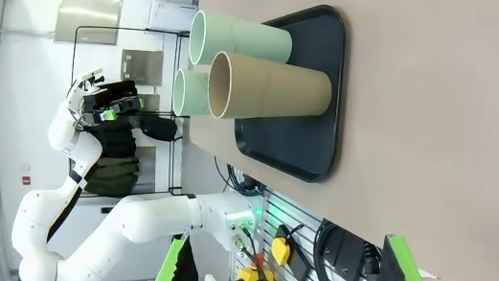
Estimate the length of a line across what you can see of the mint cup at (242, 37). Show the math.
Real size: about 17.0 cm
Endpoints: (190, 37), (290, 37)
Size in pixels = 290 - 190 = 100 px
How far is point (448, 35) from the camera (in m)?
0.320
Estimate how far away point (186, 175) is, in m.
4.386
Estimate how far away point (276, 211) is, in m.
0.928
